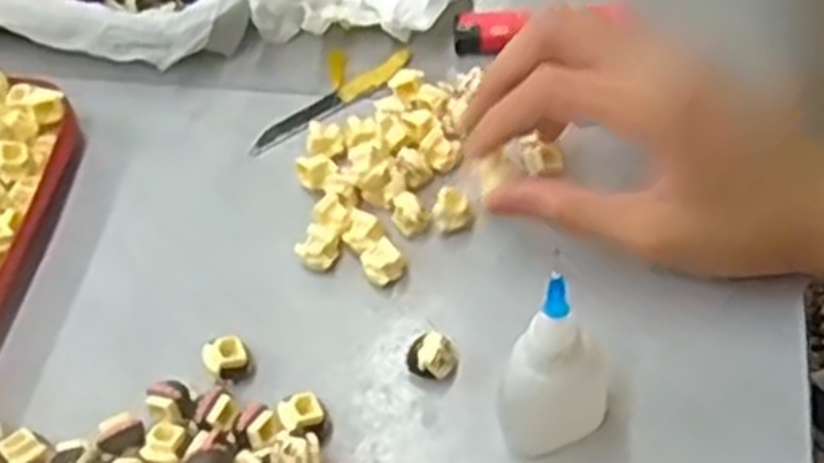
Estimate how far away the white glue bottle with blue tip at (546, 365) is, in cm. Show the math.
Edge pixels: (553, 272), (553, 451)
True size ≈ 5.5 cm
Size in the image = 451 - 272 = 179 px
Focal length ≈ 1010 px
Distance from the camera = focal length * true size / size in the image = 1010 * 5.5 / 179 = 31.0 cm
